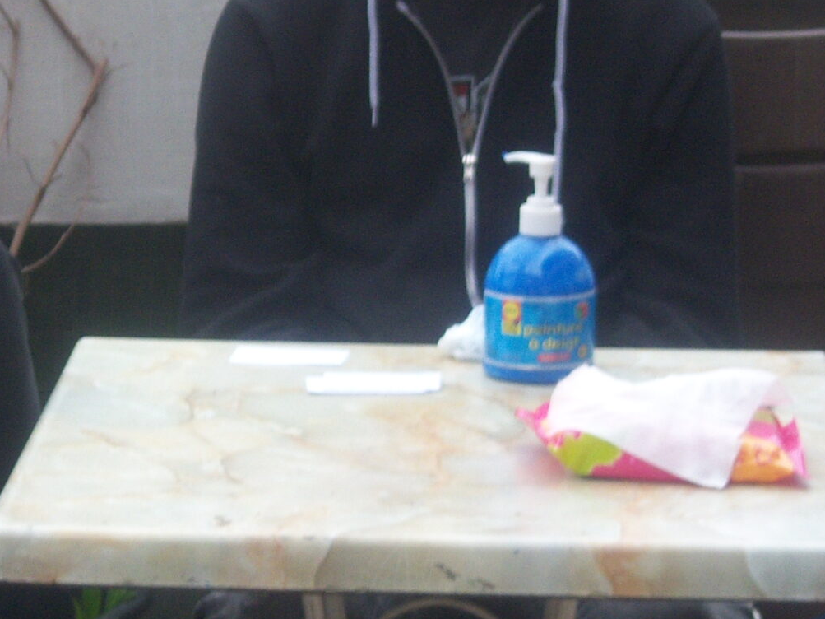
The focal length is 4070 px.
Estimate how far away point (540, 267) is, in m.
3.228
